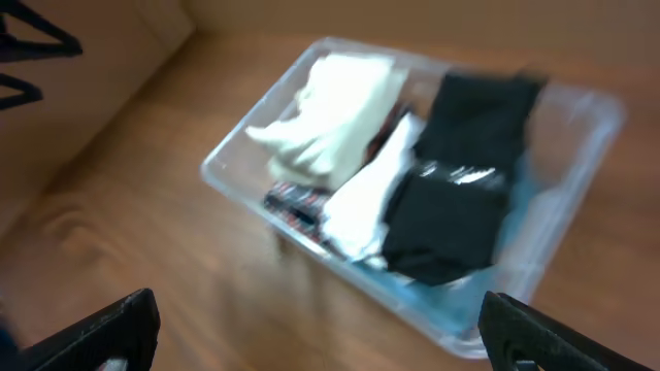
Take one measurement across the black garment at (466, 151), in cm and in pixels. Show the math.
Physical size ~ 22.1 cm
Opposite edges: (423, 281), (491, 78)
Apparent size = sqrt((491 - 423)**2 + (281 - 78)**2) = 214 px
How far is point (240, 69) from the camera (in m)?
0.786
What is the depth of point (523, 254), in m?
0.372
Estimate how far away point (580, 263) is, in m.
0.365
